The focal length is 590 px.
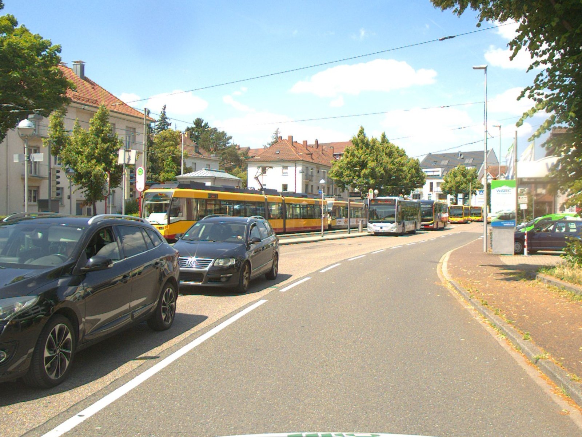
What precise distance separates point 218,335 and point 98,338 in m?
1.77

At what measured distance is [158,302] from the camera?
765cm

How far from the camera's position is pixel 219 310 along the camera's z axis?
30.9 feet

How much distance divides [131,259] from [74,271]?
1243mm

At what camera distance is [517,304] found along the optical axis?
10.0 m

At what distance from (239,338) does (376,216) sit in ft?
138

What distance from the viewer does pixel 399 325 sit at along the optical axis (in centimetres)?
846

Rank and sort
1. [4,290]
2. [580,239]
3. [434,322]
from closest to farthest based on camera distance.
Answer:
[4,290] < [434,322] < [580,239]

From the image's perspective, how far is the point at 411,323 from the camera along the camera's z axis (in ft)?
27.9

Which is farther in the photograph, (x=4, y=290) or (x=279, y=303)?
(x=279, y=303)

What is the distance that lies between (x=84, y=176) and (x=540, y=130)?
27.0 m

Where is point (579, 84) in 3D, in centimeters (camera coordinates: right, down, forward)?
(638, -283, 1286)

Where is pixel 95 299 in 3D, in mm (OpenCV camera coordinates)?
(-1971, 779, 5955)

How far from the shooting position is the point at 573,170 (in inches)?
523

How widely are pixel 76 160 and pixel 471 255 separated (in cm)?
2250

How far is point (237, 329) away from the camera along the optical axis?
26.0 feet

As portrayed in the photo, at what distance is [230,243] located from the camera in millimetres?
12147

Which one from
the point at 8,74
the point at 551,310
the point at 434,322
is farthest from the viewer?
the point at 8,74

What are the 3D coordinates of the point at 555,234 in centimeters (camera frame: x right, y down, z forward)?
(1112, 63, 2443)

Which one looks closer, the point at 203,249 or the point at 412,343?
the point at 412,343

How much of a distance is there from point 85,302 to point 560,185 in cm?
1108

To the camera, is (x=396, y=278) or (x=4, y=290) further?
(x=396, y=278)

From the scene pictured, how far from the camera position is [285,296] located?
11238 millimetres
